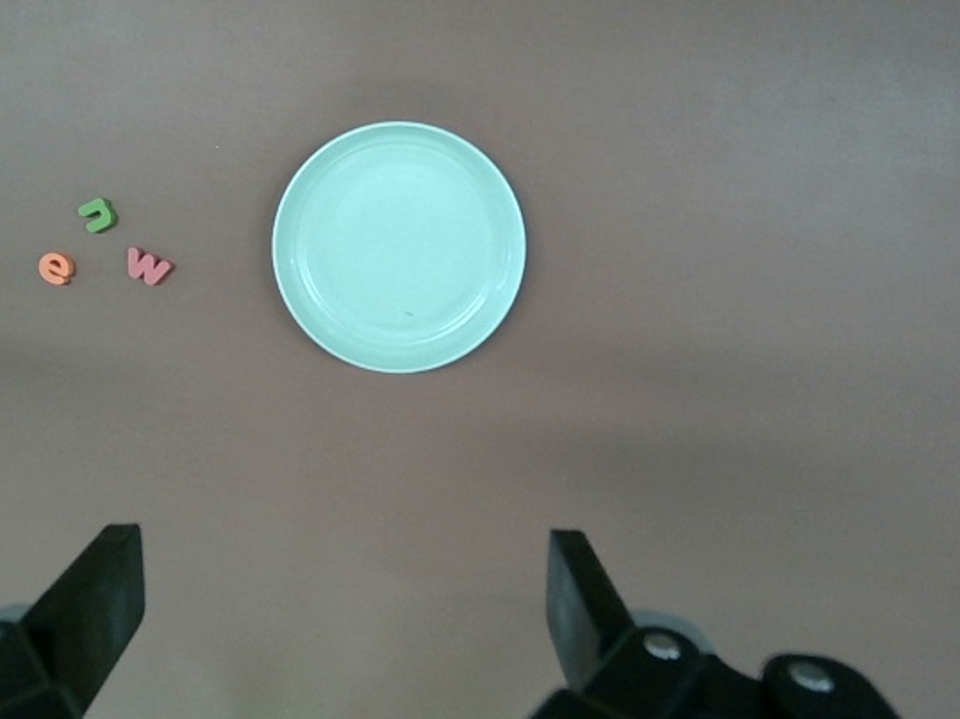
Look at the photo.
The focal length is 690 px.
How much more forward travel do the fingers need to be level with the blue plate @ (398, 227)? Roughly 0.407 m.
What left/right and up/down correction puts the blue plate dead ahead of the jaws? Move the gripper 0.016 m right and 0.067 m up.
